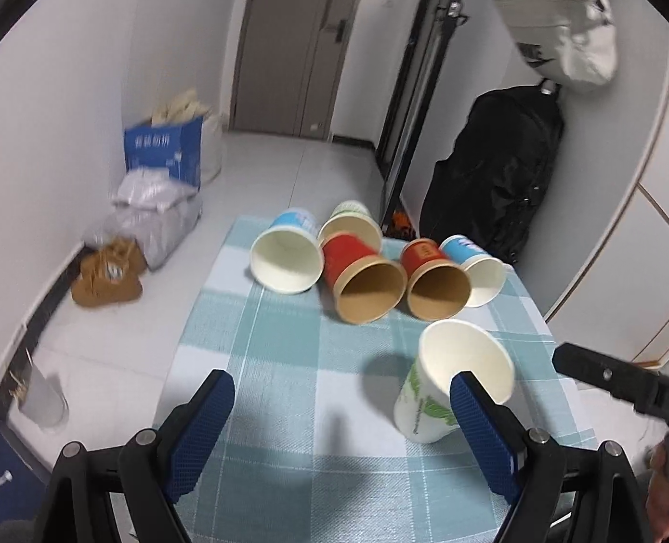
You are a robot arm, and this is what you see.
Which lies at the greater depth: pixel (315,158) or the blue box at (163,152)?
pixel (315,158)
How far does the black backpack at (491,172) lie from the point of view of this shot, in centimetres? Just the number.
47.9
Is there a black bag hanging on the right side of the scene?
Yes, a black bag is hanging on the right side.
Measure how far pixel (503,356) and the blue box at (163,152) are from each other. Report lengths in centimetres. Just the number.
125.8
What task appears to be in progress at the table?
Picking up or arranging paper cups
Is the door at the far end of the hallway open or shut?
The door at the far end of the hallway is shut.
